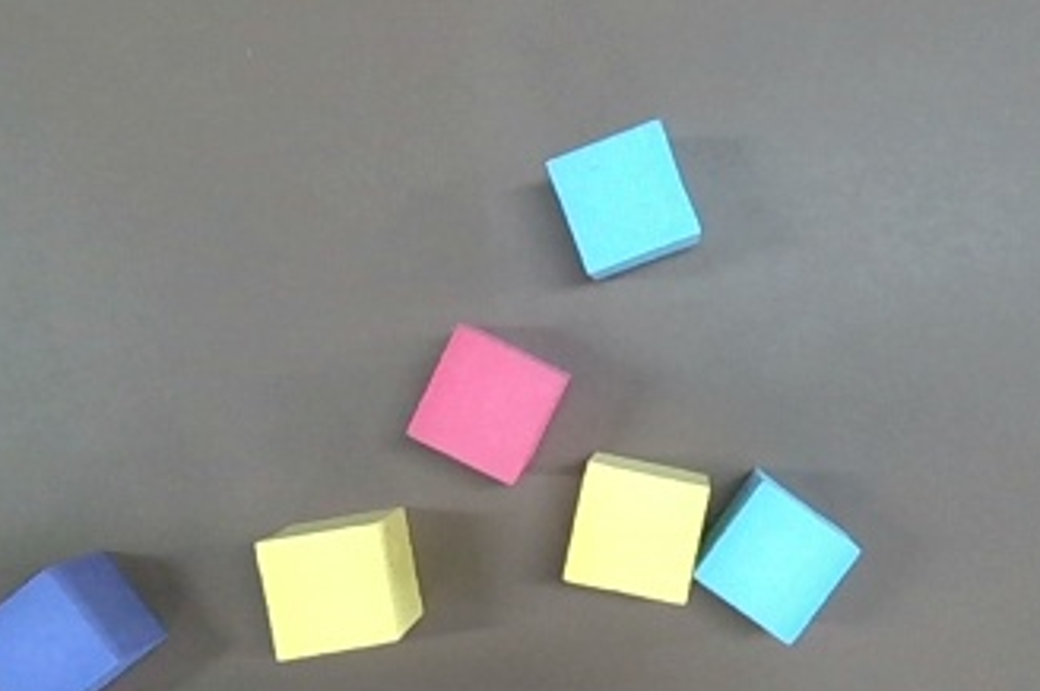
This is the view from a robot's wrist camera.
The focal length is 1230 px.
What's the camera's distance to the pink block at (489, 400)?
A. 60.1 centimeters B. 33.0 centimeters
A
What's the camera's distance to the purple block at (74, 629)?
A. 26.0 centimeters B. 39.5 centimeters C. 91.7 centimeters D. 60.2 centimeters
D
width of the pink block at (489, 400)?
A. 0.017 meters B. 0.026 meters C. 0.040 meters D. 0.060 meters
D
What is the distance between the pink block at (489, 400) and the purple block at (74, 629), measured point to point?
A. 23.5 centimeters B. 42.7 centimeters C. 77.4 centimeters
A
